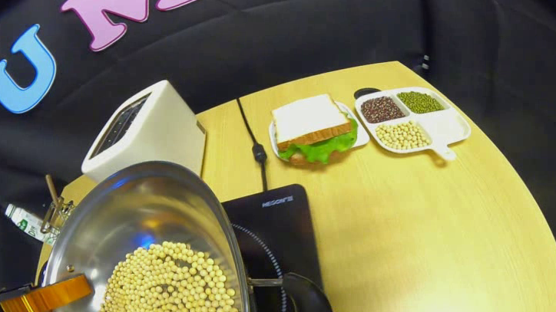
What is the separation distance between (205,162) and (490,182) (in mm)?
438

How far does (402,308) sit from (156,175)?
0.257 m

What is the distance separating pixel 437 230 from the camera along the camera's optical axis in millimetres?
204

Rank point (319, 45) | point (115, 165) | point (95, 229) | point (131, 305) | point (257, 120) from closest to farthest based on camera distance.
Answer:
point (131, 305) → point (95, 229) → point (115, 165) → point (257, 120) → point (319, 45)

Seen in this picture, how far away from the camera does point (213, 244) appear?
193 millimetres

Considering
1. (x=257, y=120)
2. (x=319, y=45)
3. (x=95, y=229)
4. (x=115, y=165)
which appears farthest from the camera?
(x=319, y=45)

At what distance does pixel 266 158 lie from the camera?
1.160 feet

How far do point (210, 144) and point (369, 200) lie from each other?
31.8cm

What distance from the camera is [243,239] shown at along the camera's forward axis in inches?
8.93

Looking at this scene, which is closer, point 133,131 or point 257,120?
point 133,131

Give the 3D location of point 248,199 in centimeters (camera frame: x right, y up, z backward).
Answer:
(-3.3, -5.4, -26.6)

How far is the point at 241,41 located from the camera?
0.570 metres

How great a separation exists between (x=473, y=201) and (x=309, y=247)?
0.198 m

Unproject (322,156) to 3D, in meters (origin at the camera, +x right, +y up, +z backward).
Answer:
(0.054, 0.000, -0.300)

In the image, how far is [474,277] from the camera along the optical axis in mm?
152

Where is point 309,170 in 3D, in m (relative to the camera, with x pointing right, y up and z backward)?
(0.041, -0.021, -0.324)

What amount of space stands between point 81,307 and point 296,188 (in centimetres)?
29.5

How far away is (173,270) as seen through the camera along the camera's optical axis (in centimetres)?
18.9

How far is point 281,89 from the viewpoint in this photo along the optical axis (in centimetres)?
52.9

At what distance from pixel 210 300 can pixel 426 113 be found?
36.9cm

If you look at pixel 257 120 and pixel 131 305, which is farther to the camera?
pixel 257 120

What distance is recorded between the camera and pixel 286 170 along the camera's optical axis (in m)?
0.339

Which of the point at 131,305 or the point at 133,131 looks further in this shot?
the point at 133,131
